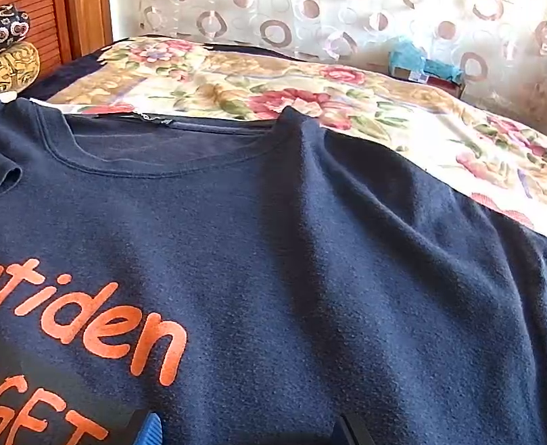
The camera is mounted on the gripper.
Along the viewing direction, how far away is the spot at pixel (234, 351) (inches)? around 5.4 inches
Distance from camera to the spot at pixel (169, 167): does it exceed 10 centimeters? yes
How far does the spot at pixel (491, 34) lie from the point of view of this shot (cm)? around 152.5 centimeters
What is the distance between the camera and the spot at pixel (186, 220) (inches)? around 7.5 inches
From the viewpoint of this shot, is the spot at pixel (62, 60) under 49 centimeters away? no
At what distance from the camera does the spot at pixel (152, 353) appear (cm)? around 13.3 centimeters
